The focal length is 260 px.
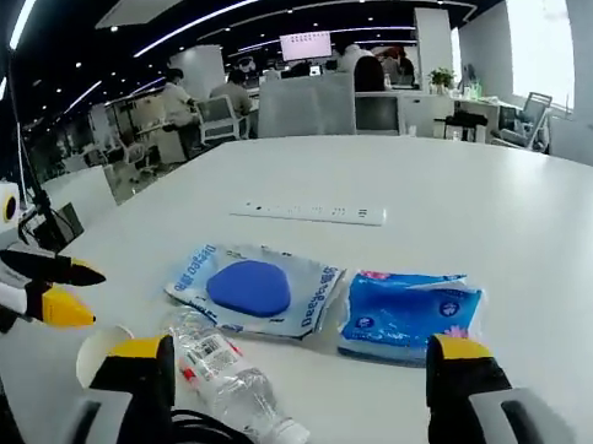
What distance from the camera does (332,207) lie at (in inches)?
18.94

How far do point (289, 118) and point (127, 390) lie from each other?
1.235m

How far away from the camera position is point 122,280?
14.61 inches

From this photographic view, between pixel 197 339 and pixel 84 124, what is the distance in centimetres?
572.6

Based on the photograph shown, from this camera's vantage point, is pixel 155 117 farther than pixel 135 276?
Yes

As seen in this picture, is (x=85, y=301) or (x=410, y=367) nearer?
(x=410, y=367)

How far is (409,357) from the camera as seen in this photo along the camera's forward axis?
0.675 feet

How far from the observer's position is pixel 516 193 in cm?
43.6

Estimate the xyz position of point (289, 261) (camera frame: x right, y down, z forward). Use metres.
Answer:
(-0.009, 0.052, 0.338)

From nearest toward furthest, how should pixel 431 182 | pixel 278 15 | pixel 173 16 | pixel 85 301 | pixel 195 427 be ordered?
pixel 195 427, pixel 85 301, pixel 431 182, pixel 173 16, pixel 278 15

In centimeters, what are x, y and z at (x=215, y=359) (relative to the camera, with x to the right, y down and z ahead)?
(-6.5, 11.1, 18.1)

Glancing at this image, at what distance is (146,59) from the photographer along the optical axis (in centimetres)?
396.0

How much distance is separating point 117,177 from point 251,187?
3666 millimetres

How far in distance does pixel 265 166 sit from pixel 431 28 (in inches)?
185.83

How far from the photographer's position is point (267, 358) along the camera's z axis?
23.8 cm

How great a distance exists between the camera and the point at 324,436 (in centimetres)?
16.1

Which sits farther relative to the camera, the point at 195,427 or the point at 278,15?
the point at 278,15

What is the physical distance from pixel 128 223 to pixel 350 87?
1.020 metres

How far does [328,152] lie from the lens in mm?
781

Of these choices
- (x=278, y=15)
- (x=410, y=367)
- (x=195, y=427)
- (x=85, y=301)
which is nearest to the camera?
(x=195, y=427)

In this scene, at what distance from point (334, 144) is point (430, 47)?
4336mm

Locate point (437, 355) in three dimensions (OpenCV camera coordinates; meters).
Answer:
(0.060, 0.056, 0.088)

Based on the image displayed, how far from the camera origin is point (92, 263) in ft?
1.407
